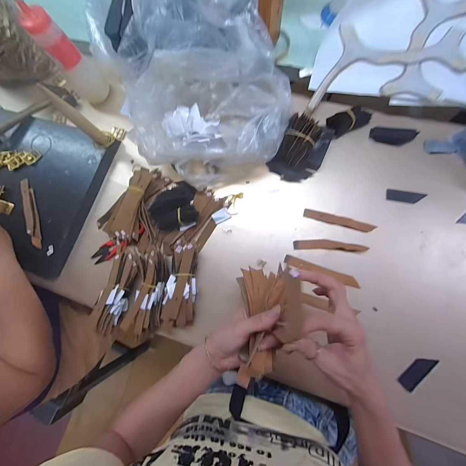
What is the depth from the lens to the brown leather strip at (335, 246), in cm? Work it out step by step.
Edges: (292, 243), (368, 247)
Actual size parallel to the image plane: about 13.3 cm
Apparent size = sqrt((368 - 292)^2 + (247 - 243)^2) = 76 px
Focal length: about 240 px
Distance = focal length * actual size / apparent size = 240 * 13.3 / 76 = 42.0 cm
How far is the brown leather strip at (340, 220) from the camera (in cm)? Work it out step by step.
Edges: (303, 212), (374, 229)
Actual size parallel to the image plane: about 13.2 cm
Apparent size = sqrt((374 - 303)^2 + (229 - 212)^2) = 73 px
Distance = focal length * actual size / apparent size = 240 * 13.2 / 73 = 43.4 cm
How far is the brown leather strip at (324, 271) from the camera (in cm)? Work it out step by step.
Edges: (284, 258), (358, 284)
Actual size parallel to the image plane: about 13.6 cm
Apparent size = sqrt((358 - 284)^2 + (284 - 258)^2) = 78 px
Distance = focal length * actual size / apparent size = 240 * 13.6 / 78 = 41.8 cm
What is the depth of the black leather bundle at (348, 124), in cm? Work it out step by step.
Edges: (328, 129), (368, 112)
Actual size parallel to the image plane: about 8.4 cm
Apparent size = sqrt((368 - 328)^2 + (129 - 112)^2) = 43 px
Distance = focal length * actual size / apparent size = 240 * 8.4 / 43 = 46.9 cm
